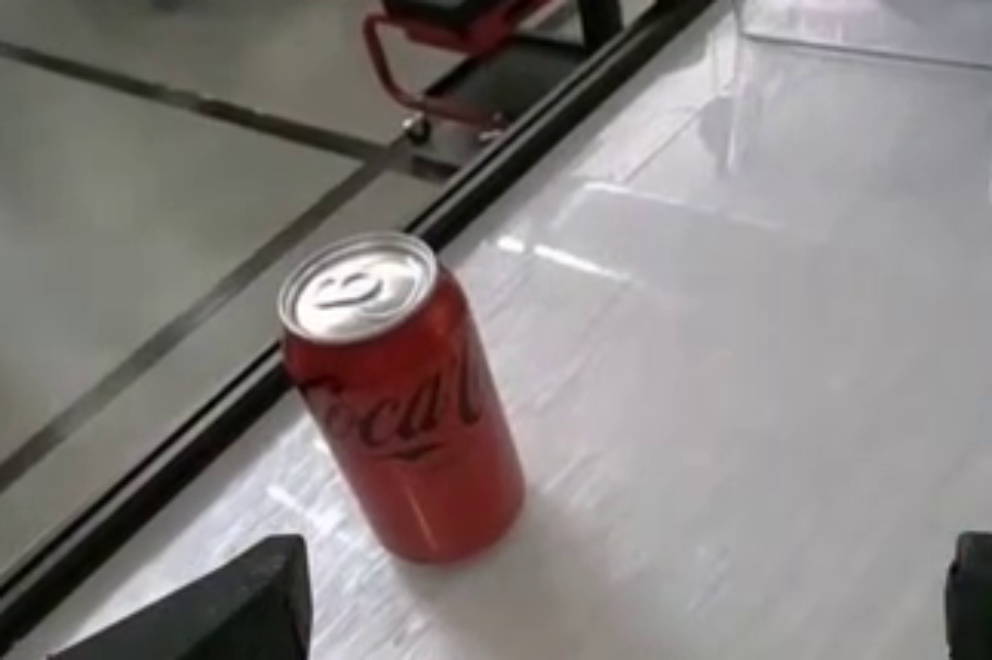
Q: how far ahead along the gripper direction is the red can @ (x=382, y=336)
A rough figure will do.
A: 0.21 m
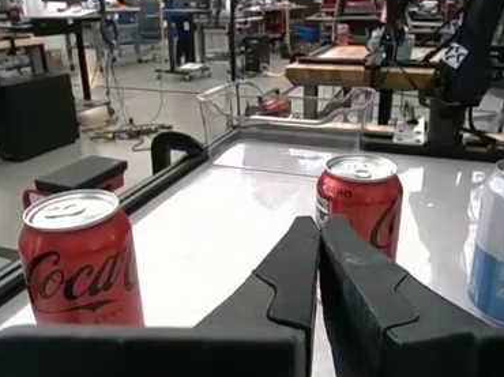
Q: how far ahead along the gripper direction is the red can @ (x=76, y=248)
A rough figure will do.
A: 0.12 m
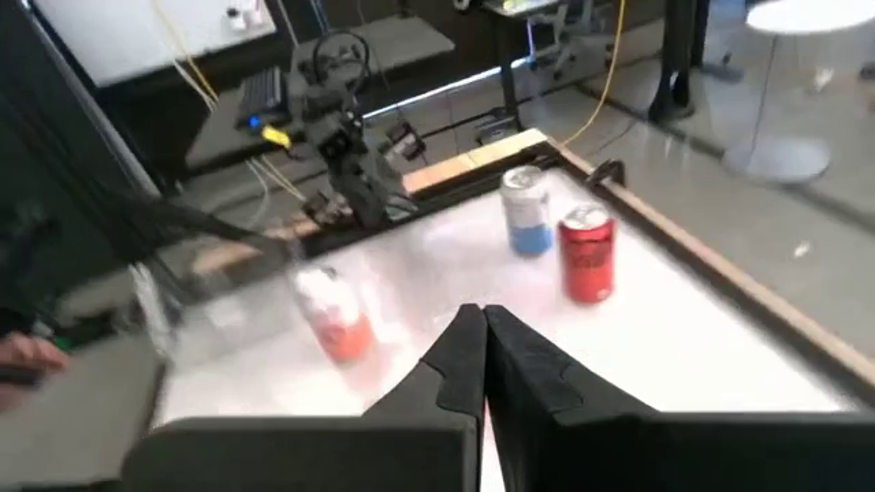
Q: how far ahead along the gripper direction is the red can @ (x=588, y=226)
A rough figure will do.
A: 0.38 m
